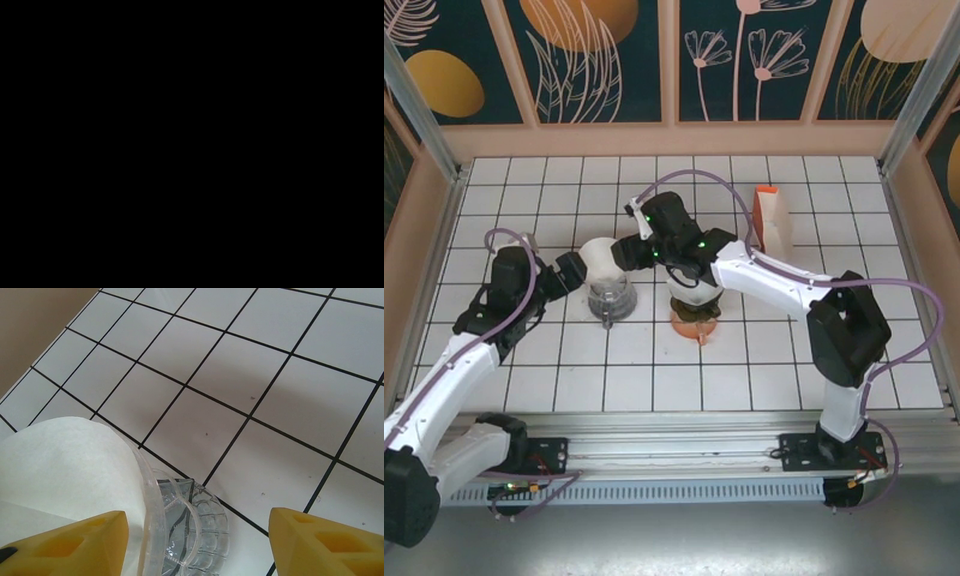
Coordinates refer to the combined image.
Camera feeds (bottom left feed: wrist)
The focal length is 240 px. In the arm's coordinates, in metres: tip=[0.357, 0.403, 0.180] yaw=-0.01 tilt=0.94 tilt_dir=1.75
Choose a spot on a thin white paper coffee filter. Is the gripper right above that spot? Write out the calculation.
Thin white paper coffee filter: pixel (66, 462)
Where the gripper would land: (240, 538)
Error right in the picture ≈ -0.063 m
Error up in the picture ≈ 0.029 m
Picture right, in the arm's axes = (cos(yaw), sin(yaw)) = (cos(-0.01), sin(-0.01)) = (1.000, -0.010)
Picture up, in the arm's axes = (-sin(yaw), cos(yaw)) = (0.010, 1.000)
Move = error right × picture right + error up × picture up = -0.063 × (1.000, -0.010) + 0.029 × (0.010, 1.000) = (-0.063, 0.030) m
New position = tip + move = (0.357, 0.403) + (-0.063, 0.030) = (0.294, 0.433) m
Length of the move = √((-0.063)² + 0.030²) = 0.070 m
Lined up (within 0.02 m)? 0.070 ≥ 0.02, so no
